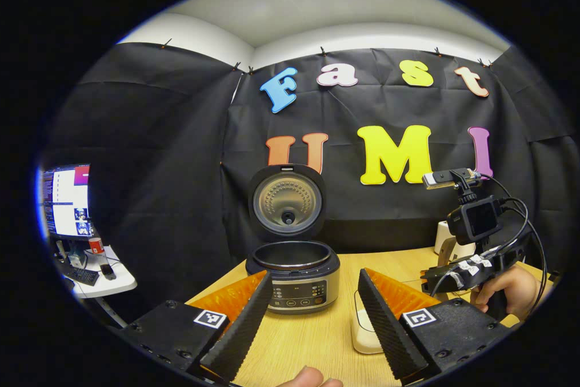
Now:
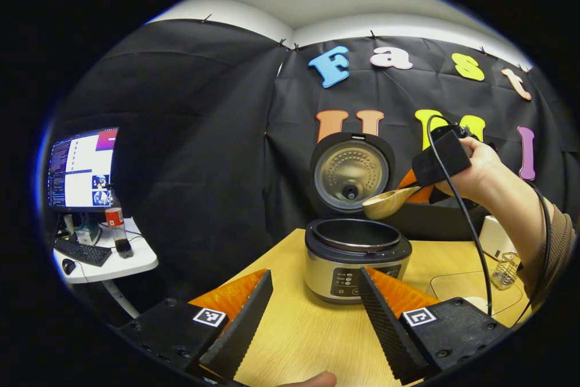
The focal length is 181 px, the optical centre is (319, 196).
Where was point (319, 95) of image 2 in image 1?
[269, 121]
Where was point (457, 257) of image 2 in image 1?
[411, 265]
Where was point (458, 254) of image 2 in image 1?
[413, 261]
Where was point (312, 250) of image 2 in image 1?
[250, 272]
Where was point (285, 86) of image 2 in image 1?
[238, 113]
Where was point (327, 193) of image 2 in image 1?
[268, 220]
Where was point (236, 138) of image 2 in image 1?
[194, 168]
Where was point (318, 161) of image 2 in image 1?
[255, 192]
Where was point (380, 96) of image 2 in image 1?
[325, 117]
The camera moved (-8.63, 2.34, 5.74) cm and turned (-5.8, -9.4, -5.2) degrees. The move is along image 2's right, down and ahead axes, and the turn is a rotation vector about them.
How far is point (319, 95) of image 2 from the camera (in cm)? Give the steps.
Same point in image 1: (269, 121)
Lens distortion: too large to triangulate
Estimated depth ~ 79.3 cm
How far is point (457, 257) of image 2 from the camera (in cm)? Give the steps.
Same point in image 1: (411, 265)
Lens distortion: too large to triangulate
Estimated depth ~ 46.5 cm
